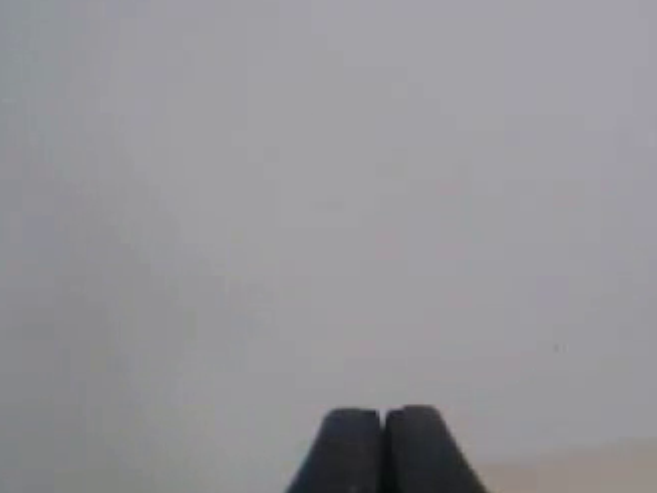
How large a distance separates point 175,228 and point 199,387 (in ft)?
0.38

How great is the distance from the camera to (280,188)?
2.203ft

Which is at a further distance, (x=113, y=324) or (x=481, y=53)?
(x=113, y=324)

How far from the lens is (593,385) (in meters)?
0.70

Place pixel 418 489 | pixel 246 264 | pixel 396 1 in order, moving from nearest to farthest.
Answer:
pixel 418 489 → pixel 396 1 → pixel 246 264

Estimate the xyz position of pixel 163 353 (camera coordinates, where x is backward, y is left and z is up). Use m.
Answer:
(-0.708, 0.116, -0.075)

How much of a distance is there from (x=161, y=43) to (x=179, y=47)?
0.01m

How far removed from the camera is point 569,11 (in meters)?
0.64

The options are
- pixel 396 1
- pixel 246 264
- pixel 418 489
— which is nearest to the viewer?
pixel 418 489

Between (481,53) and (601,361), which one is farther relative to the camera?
(601,361)

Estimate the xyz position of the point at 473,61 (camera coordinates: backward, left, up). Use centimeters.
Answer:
(-64.4, -9.5, 12.2)

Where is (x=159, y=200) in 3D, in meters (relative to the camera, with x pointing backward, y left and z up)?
(-0.680, 0.115, 0.032)

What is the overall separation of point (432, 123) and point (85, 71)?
23.3cm

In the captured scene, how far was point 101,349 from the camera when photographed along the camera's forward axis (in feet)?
2.33

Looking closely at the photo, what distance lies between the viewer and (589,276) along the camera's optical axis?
0.68 metres

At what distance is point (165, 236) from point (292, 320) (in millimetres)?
105

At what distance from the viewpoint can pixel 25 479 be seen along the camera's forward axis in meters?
0.73

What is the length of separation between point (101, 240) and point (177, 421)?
0.14 metres

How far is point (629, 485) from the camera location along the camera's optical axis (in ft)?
2.15

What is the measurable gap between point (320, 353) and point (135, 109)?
0.21m

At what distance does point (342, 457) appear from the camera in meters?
0.10

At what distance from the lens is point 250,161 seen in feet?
2.19
